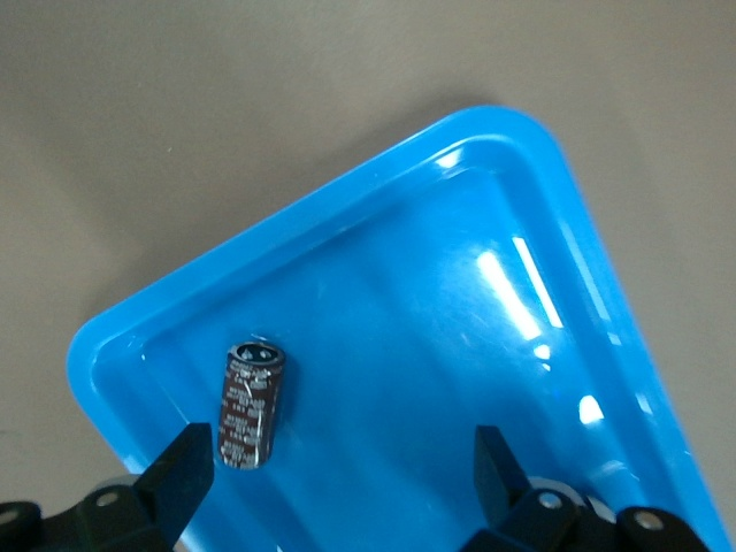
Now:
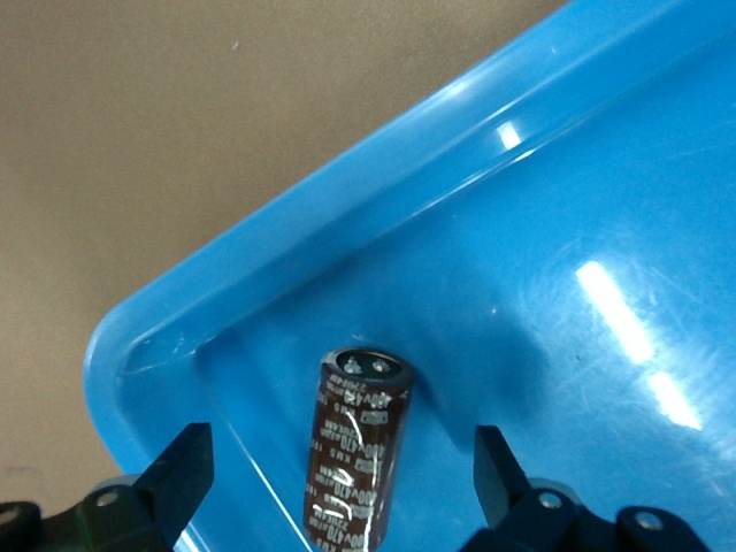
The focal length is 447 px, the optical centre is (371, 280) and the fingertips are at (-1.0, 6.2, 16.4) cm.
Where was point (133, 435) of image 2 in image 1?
[103, 401]
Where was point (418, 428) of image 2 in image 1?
[289, 390]
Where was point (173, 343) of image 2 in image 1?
[128, 340]
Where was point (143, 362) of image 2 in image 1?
[108, 354]
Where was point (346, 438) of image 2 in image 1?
[242, 397]
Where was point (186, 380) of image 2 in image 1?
[138, 363]
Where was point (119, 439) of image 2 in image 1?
[92, 404]
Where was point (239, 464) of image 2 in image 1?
[171, 413]
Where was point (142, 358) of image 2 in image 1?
[108, 351]
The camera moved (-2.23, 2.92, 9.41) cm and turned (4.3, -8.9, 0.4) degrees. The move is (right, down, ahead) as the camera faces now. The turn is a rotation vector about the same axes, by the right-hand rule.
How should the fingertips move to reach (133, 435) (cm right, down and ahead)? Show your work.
In image 1: (103, 401)
Lens distortion: small
Corrected for the turn = (103, 401) rotated by (-4.3, 8.9, -0.4) degrees = (186, 429)
Disparity in x = 186 - 133 = 53 px
Pixels from centre = 186 - 371 = -185 px
Depth = (focal length * move right - pixels from centre * move ahead) / disparity = (447 * (-2.23) - (-185) * 9.41) / 53 = (-996.81 - (-1740.85)) / 53 = 744.04 / 53 = 14.0 cm
Right of the camera = (x - centre x) * depth / focal length = (133 - 371) * 14.0 / 447 = -7.5 cm
Down from the camera = (y - centre y) * depth / focal length = (435 - 280) * 14.0 / 447 = 4.9 cm
Offset = (right, down, depth) - fingertips = (-7.5, 4.9, 14.0) - (-1.0, 6.2, 16.4) = (-6.5, -1.3, -2.4) cm
Would closing now pinch that exact spot? no
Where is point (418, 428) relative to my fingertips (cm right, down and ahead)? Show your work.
In image 1: (289, 390)
Lens distortion: small
Corrected for the turn = (289, 390) rotated by (-4.3, 8.9, -0.4) degrees = (359, 425)
Disparity in x = 359 - 418 = -59 px
Pixels from centre = 359 - 371 = -12 px
Depth = (focal length * move right - pixels from centre * move ahead) / disparity = (447 * (-2.23) - (-12) * 9.41) / (-59) = (-996.81 - (-112.92)) / (-59) = -883.89 / (-59) = 15.0 cm
Right of the camera = (x - centre x) * depth / focal length = (418 - 371) * 15.0 / 447 = 1.6 cm
Down from the camera = (y - centre y) * depth / focal length = (428 - 280) * 15.0 / 447 = 5.0 cm
Offset = (right, down, depth) - fingertips = (1.6, 5.0, 15.0) - (-1.0, 6.2, 16.4) = (2.6, -1.2, -1.4) cm
Would closing now pinch that exact spot? maybe
